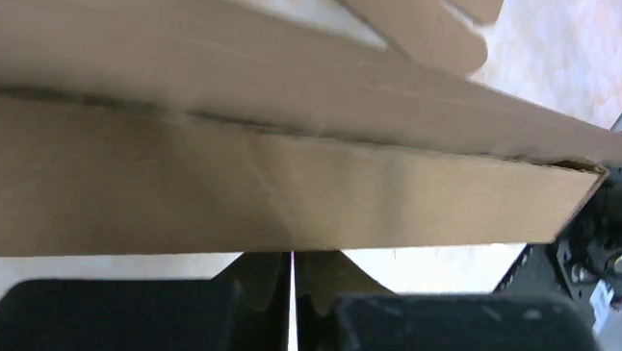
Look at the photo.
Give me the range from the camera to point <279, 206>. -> Depth: 9.9 cm.
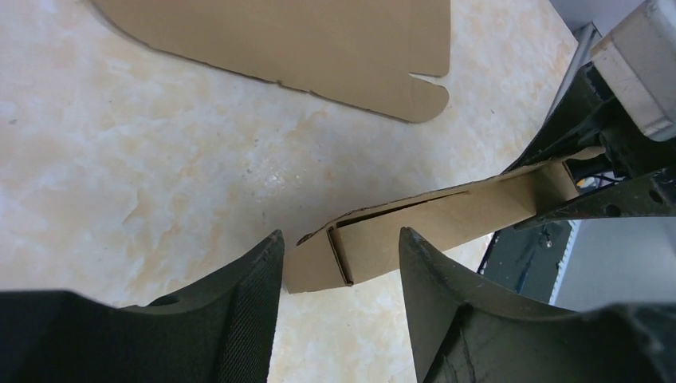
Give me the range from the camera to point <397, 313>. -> Depth: 33.9 cm.
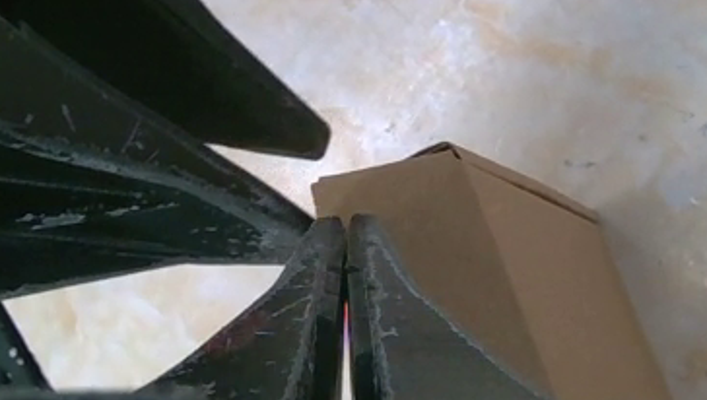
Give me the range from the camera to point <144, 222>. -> Depth: 15.6 cm.
